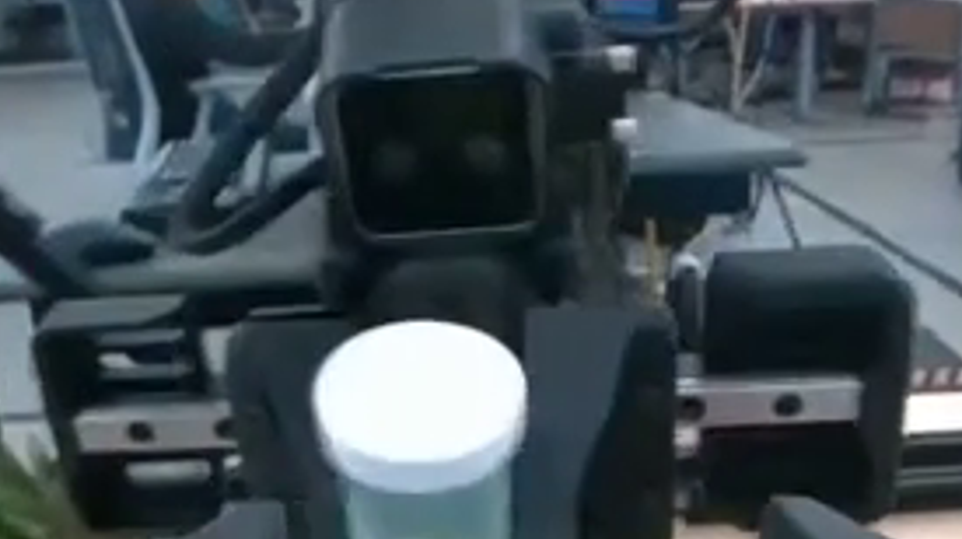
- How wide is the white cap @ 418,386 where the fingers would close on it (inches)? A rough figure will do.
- Roughly 1 in.
